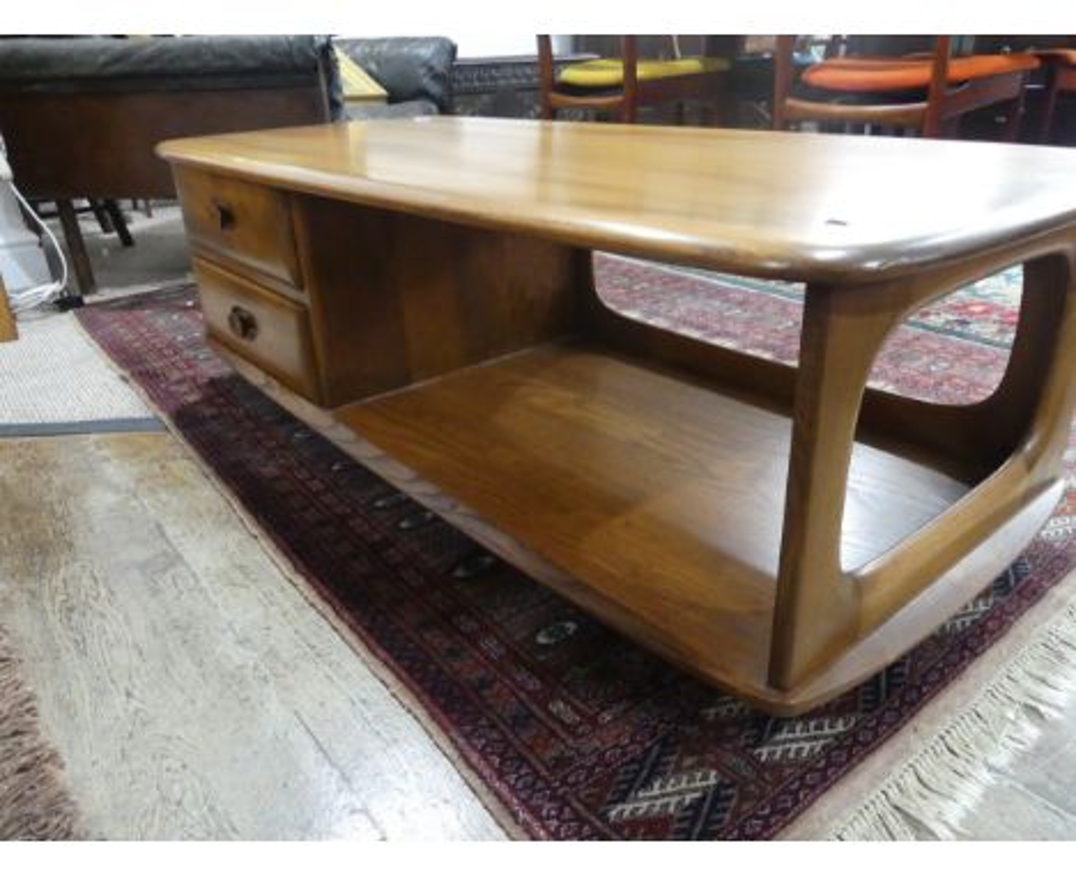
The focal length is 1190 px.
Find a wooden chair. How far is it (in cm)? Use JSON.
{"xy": [900, 90], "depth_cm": 231.7}
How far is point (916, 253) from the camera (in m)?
0.93
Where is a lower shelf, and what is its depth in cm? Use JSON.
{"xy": [640, 493], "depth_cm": 125.8}
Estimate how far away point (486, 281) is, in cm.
149.9
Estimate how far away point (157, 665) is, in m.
1.20
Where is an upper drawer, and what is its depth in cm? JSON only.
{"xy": [240, 221], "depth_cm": 144.3}
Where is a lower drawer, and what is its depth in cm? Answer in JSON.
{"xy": [258, 327], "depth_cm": 149.2}
